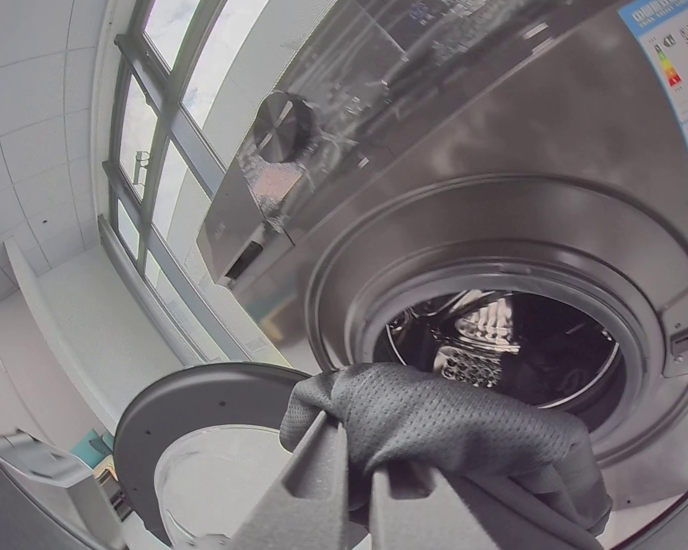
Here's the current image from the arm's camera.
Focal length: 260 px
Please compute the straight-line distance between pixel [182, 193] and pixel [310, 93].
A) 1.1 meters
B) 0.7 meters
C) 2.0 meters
C
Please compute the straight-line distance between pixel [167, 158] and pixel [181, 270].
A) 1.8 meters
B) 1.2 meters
B
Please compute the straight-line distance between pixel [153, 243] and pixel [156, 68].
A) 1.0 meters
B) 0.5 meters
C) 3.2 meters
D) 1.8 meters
D
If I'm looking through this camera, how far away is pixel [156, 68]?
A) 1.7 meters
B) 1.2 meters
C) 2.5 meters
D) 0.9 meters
B
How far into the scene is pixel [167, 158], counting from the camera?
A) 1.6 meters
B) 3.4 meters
A
